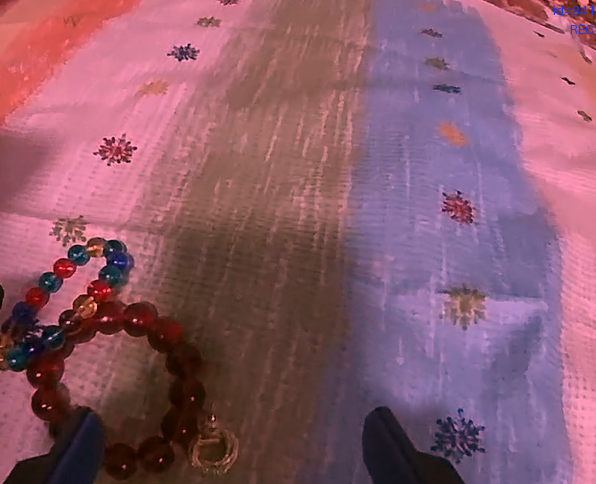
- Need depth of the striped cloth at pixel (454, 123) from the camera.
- The camera is separated from the striped cloth at pixel (454, 123) by 28.0 centimetres.
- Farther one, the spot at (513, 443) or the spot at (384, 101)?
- Between the spot at (513, 443) and the spot at (384, 101), the greater distance from the camera belongs to the spot at (384, 101).
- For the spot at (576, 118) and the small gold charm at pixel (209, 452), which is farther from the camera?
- In terms of distance to the camera, between the spot at (576, 118) and the small gold charm at pixel (209, 452) the larger belongs to the spot at (576, 118).
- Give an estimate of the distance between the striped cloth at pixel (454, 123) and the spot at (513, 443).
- From the striped cloth at pixel (454, 123) to the spot at (513, 443) it is 20.3 centimetres.
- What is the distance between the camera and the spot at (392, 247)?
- The estimated depth of the spot at (392, 247) from the camera is 21.2 centimetres.
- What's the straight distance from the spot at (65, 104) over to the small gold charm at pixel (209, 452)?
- The straight-line distance between the spot at (65, 104) and the small gold charm at pixel (209, 452) is 24.1 centimetres.
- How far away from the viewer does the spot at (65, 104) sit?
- The camera sees the spot at (65, 104) at a depth of 26.3 centimetres.
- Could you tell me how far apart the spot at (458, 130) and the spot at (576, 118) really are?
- Between the spot at (458, 130) and the spot at (576, 118), the distance is 14.8 centimetres.
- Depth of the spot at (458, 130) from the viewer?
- The camera is separated from the spot at (458, 130) by 27.5 centimetres.
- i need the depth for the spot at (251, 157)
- The spot at (251, 157) appears at a camera distance of 24.3 centimetres.
